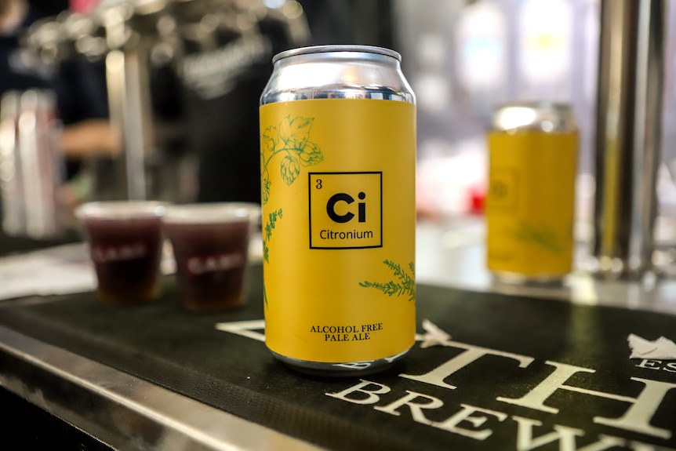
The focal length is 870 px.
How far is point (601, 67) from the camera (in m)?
0.601
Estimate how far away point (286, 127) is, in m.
0.380
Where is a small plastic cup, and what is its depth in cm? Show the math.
Location: (212, 252)
Edge pixels: (212, 203), (212, 310)
Apparent size = 310 − 203 = 107 px
Actual size ≈ 6.4 cm
Distance from the camera = focal length × actual size ÷ apparent size = 870 × 6.4 ÷ 107 = 52.0 cm
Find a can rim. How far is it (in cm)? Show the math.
Location: (338, 49)
Edge pixels: (272, 58), (397, 52)
Apparent size = √((397 − 272)² + (58 − 52)²) = 125 px
Actual size ≈ 5.4 cm
Distance from the camera = focal length × actual size ÷ apparent size = 870 × 5.4 ÷ 125 = 37.6 cm
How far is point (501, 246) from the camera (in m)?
0.582
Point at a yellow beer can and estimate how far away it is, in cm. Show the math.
Location: (339, 210)
Edge pixels: (337, 45), (339, 375)
Apparent size = √((339 − 337)² + (375 − 45)²) = 330 px
Actual size ≈ 14.4 cm
Distance from the camera = focal length × actual size ÷ apparent size = 870 × 14.4 ÷ 330 = 38.0 cm
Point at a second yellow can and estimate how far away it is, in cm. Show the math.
Location: (531, 191)
Edge pixels: (526, 281), (534, 103)
Apparent size = √((534 − 526)² + (281 − 103)²) = 178 px
Actual size ≈ 11.6 cm
Distance from the camera = focal length × actual size ÷ apparent size = 870 × 11.6 ÷ 178 = 56.7 cm
